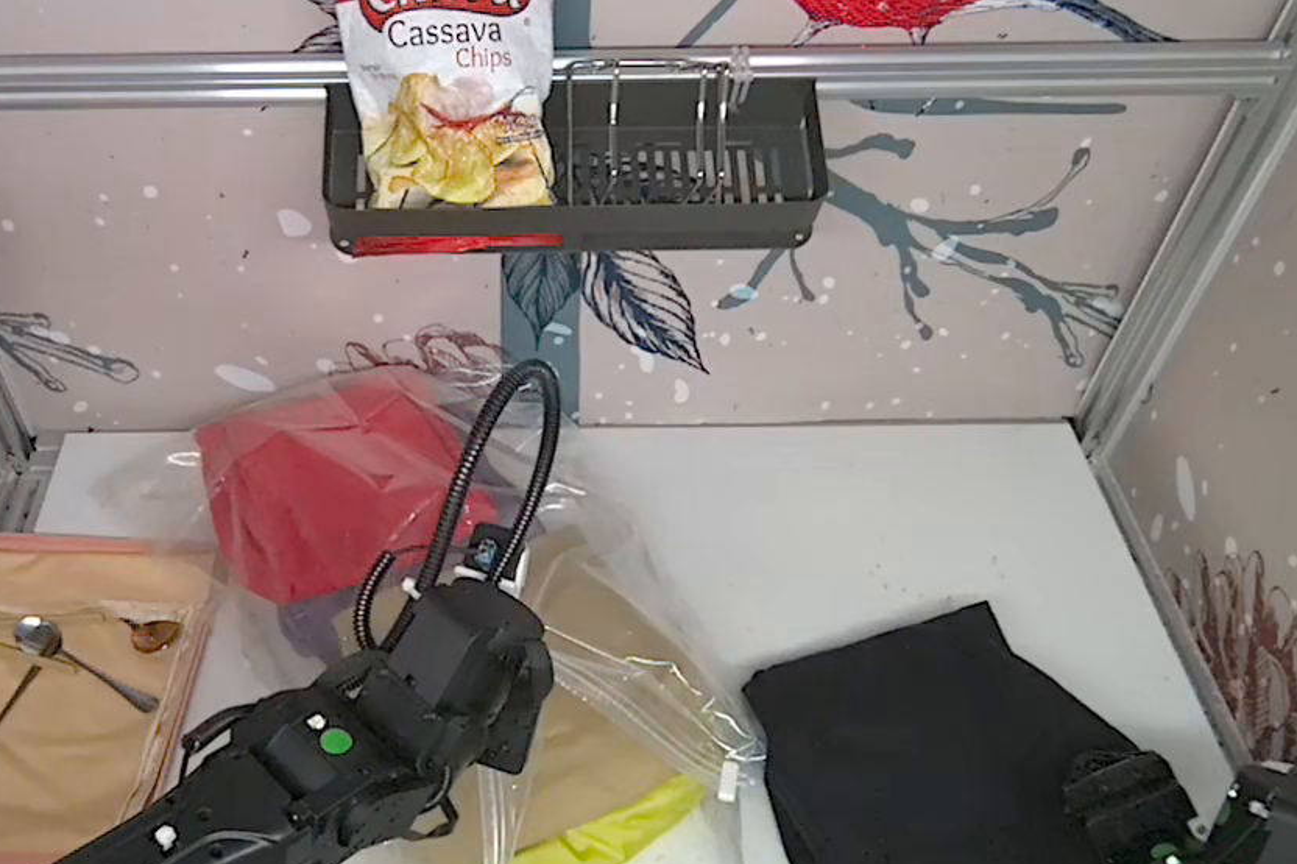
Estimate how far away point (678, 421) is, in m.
1.27
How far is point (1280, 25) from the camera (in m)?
0.93
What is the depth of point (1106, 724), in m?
0.91
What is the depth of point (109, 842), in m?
0.49
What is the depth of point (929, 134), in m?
1.04
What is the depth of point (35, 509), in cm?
119.4
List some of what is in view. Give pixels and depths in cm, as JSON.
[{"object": "pink tray with beige mat", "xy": [47, 686], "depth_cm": 102.7}]
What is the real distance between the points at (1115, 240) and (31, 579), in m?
1.12
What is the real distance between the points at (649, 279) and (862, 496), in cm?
31.7
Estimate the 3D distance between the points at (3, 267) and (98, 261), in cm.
9.3
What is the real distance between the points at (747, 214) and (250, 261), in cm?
49.4
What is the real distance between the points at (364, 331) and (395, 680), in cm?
68.4
